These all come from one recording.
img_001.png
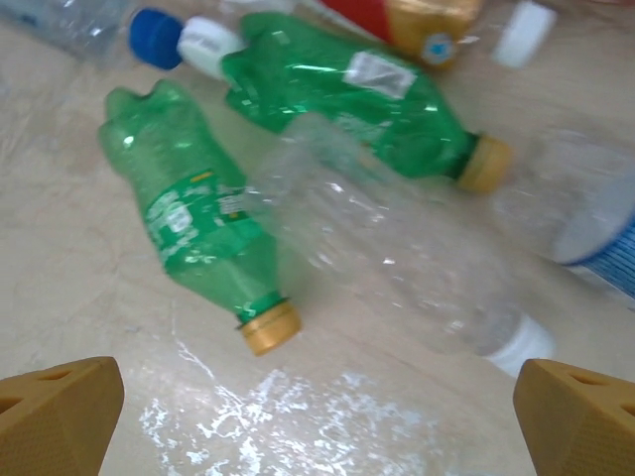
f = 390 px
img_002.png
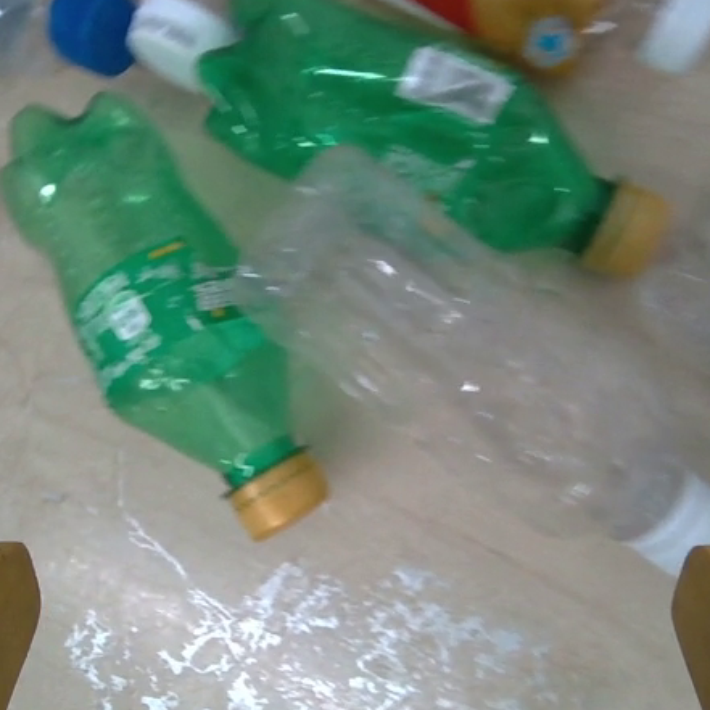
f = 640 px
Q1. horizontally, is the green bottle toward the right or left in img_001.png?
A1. Left.

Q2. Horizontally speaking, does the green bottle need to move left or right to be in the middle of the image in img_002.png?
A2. Right.

